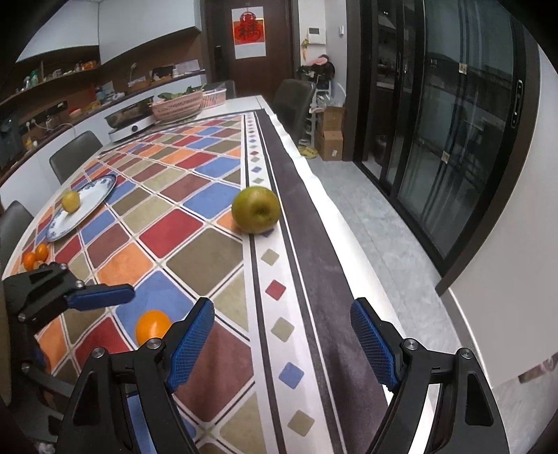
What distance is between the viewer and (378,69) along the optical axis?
1.33 metres

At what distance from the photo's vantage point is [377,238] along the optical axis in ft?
3.89

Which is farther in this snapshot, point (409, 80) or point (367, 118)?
point (367, 118)

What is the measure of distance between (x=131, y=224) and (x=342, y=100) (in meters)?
1.93

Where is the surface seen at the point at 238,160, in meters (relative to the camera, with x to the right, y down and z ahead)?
(-0.079, -0.143, 0.359)

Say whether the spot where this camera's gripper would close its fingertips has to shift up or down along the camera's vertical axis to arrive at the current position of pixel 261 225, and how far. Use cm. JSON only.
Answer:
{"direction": "up", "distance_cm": 5.1}

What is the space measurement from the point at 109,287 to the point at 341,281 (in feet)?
0.63

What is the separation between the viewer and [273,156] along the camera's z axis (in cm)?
36.1

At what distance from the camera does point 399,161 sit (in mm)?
1186

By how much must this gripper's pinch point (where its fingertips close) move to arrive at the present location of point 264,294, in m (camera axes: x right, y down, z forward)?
(-0.016, 0.008, 0.046)

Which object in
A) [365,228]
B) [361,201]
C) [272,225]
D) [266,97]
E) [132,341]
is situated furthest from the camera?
[266,97]

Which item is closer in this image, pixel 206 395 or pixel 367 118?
pixel 206 395

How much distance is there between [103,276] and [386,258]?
1.19 meters

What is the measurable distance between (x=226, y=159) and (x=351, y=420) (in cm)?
40.6

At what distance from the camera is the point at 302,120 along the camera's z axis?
1.889 ft

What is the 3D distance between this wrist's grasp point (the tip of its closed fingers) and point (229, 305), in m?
0.06

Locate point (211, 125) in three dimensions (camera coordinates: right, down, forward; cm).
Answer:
(-21.9, -35.7, 57.4)

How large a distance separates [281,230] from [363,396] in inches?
6.88

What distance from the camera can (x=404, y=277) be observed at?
985 mm

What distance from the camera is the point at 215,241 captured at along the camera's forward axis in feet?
0.72

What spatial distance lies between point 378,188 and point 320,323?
163.5 centimetres

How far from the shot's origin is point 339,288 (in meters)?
0.17

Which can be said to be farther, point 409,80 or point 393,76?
point 393,76

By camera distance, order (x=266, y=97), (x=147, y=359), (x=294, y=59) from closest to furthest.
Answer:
(x=147, y=359), (x=294, y=59), (x=266, y=97)

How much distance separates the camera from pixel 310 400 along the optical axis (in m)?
0.11

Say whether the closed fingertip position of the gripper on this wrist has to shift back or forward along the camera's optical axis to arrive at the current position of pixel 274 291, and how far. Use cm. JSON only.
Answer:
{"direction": "forward", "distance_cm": 4.8}

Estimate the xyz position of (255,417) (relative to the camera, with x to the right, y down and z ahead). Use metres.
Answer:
(-0.017, 0.116, 0.106)
